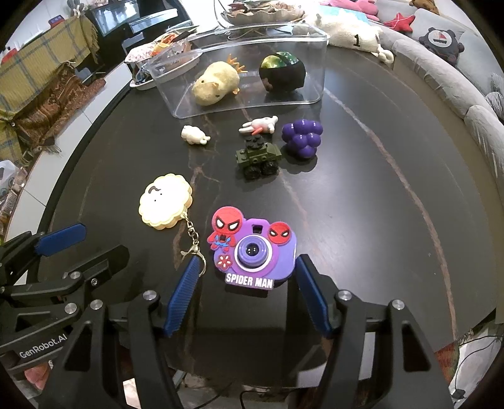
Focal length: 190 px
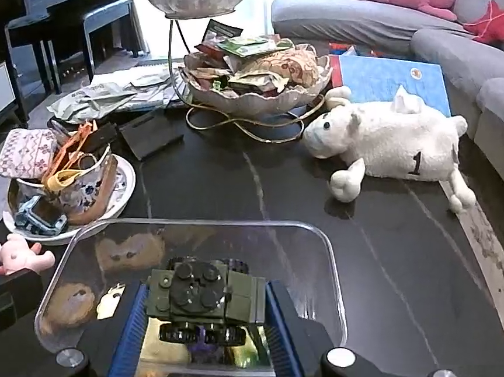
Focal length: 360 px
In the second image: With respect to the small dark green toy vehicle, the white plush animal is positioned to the right in the frame.
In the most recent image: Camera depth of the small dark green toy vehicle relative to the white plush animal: closer.
